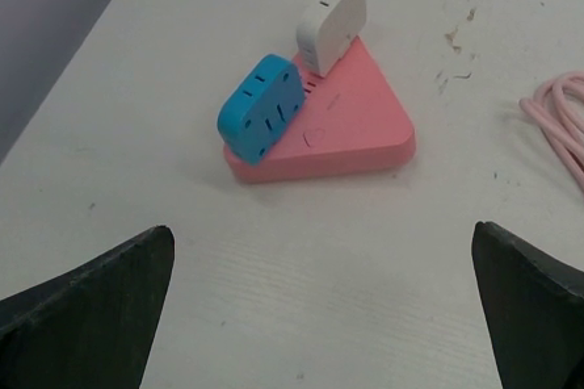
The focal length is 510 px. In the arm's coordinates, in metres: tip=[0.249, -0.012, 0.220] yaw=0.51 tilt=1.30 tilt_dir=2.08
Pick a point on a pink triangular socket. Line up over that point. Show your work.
Pink triangular socket: pixel (351, 128)
Spot straight below the gripper: (331, 326)
Gap right in the image ≈ 0.012 m
Gap up in the image ≈ 0.125 m
Image right, in the arm's axes = (cos(yaw), sin(yaw)) = (cos(0.51), sin(0.51)) = (0.873, 0.488)
Image up, in the arm's axes = (-sin(yaw), cos(yaw)) = (-0.488, 0.873)
Move = gap right × image right + gap up × image up = 0.012 × (0.873, 0.488) + 0.125 × (-0.488, 0.873) = (-0.051, 0.115) m
Target = tip + move = (0.249, -0.012) + (-0.051, 0.115) = (0.198, 0.103) m
Length of the move = √((-0.051)² + 0.115²) = 0.126 m
Already lined up (within 0.02 m)? 0.126 ≥ 0.02, so no
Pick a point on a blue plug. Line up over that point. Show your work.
Blue plug: pixel (257, 112)
Spot straight below the gripper: (331, 326)
Gap right in the image ≈ -0.046 m
Gap up in the image ≈ 0.114 m
Image right, in the arm's axes = (cos(yaw), sin(yaw)) = (cos(0.51), sin(0.51)) = (0.873, 0.488)
Image up, in the arm's axes = (-sin(yaw), cos(yaw)) = (-0.488, 0.873)
Move = gap right × image right + gap up × image up = -0.046 × (0.873, 0.488) + 0.114 × (-0.488, 0.873) = (-0.096, 0.077) m
Target = tip + move = (0.249, -0.012) + (-0.096, 0.077) = (0.153, 0.065) m
Length of the move = √((-0.096)² + 0.077²) = 0.123 m
Already lined up (within 0.02 m)? 0.123 ≥ 0.02, so no
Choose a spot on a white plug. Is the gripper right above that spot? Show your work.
White plug: pixel (333, 20)
Spot straight below the gripper: (331, 326)
Gap right in the image ≈ 0.000 m
Gap up in the image ≈ 0.186 m
Image right, in the arm's axes = (cos(yaw), sin(yaw)) = (cos(0.51), sin(0.51)) = (0.873, 0.488)
Image up, in the arm's axes = (-sin(yaw), cos(yaw)) = (-0.488, 0.873)
Move = gap right × image right + gap up × image up = 0.000 × (0.873, 0.488) + 0.186 × (-0.488, 0.873) = (-0.091, 0.162) m
Target = tip + move = (0.249, -0.012) + (-0.091, 0.162) = (0.158, 0.150) m
Length of the move = √((-0.091)² + 0.162²) = 0.186 m
Lined up (within 0.02 m)? 0.186 ≥ 0.02, so no
